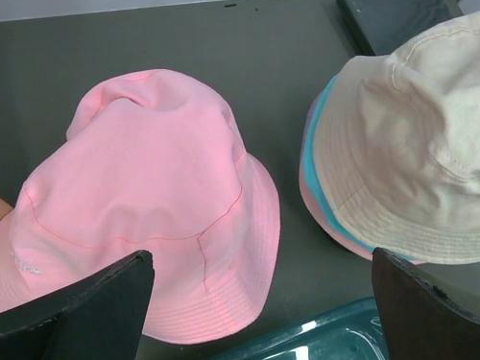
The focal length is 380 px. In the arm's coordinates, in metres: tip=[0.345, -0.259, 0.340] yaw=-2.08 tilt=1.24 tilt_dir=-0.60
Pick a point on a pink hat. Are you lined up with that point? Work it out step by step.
Pink hat: at (152, 173)
Where the gripper would land if lowered straight down: (213, 305)
Gap right in the picture ≈ -0.051 m
Gap up in the picture ≈ 0.065 m
Picture right, in the arm's axes = (cos(yaw), sin(yaw)) = (cos(-2.08), sin(-2.08)) = (-0.487, -0.873)
Picture up, in the arm's axes = (-sin(yaw), cos(yaw)) = (0.873, -0.487)
Move = gap right × picture right + gap up × picture up = -0.051 × (-0.487, -0.873) + 0.065 × (0.873, -0.487) = (0.082, 0.013) m
Target = tip + move = (0.345, -0.259) + (0.082, 0.013) = (0.427, -0.246) m
Distance to move = √(0.082² + 0.013²) = 0.083 m
Lined up (within 0.02 m)? 0.083 ≥ 0.02, so no
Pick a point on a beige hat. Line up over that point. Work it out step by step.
Beige hat: at (438, 137)
Where the gripper would land if lowered straight down: (213, 305)
Gap right in the picture ≈ 0.145 m
Gap up in the picture ≈ 0.110 m
Picture right, in the arm's axes = (cos(yaw), sin(yaw)) = (cos(-2.08), sin(-2.08)) = (-0.487, -0.873)
Picture up, in the arm's axes = (-sin(yaw), cos(yaw)) = (0.873, -0.487)
Move = gap right × picture right + gap up × picture up = 0.145 × (-0.487, -0.873) + 0.110 × (0.873, -0.487) = (0.025, -0.180) m
Target = tip + move = (0.345, -0.259) + (0.025, -0.180) = (0.370, -0.439) m
Distance to move = √(0.025² + (-0.180)²) = 0.182 m
Lined up to begin with (within 0.02 m)? 0.182 ≥ 0.02, so no
